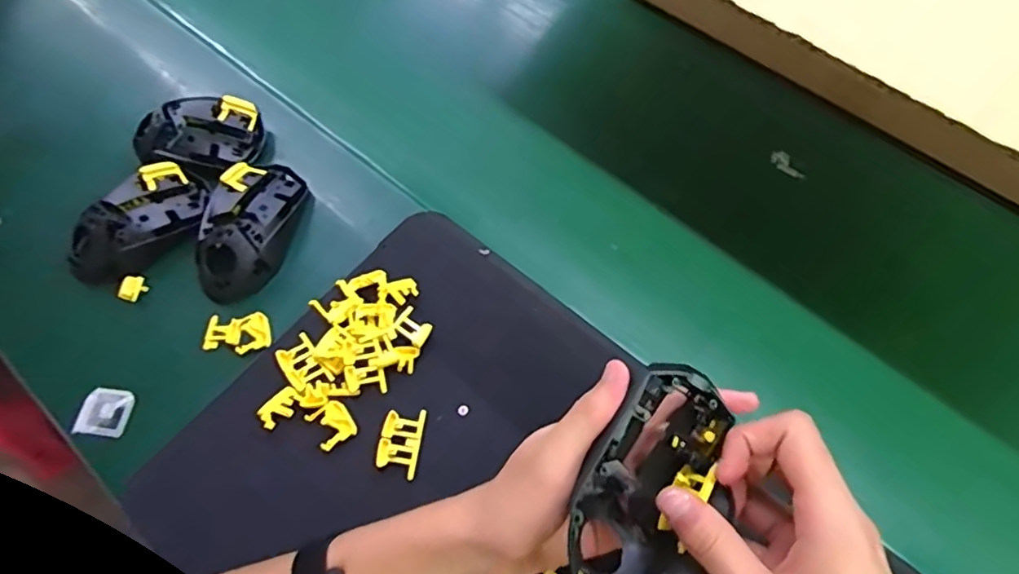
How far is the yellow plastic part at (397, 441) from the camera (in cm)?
39.6
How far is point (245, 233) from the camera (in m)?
0.451
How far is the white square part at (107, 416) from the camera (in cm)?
42.9
